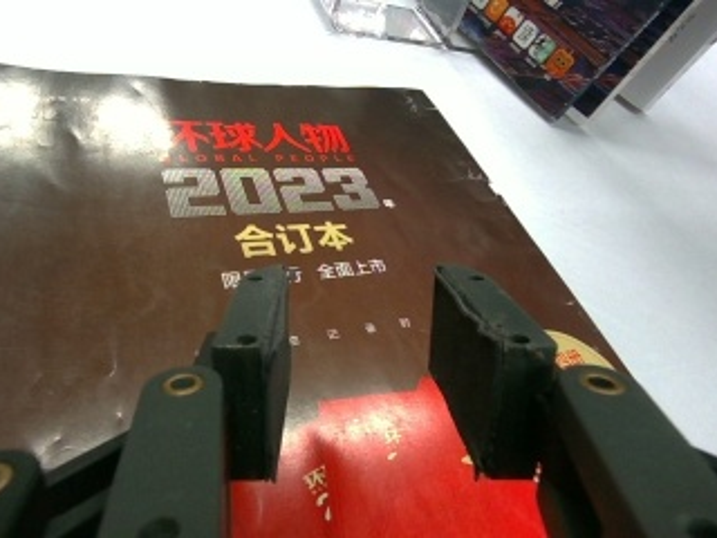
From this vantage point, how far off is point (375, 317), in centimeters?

15.5 centimeters

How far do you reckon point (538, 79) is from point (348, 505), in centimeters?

27.6 centimeters

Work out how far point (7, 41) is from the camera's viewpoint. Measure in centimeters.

18.5 centimeters

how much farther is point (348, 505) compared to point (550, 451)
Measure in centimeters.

4.3 centimeters

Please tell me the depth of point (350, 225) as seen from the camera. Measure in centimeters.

17.8 centimeters

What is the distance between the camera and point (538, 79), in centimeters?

30.1 centimeters

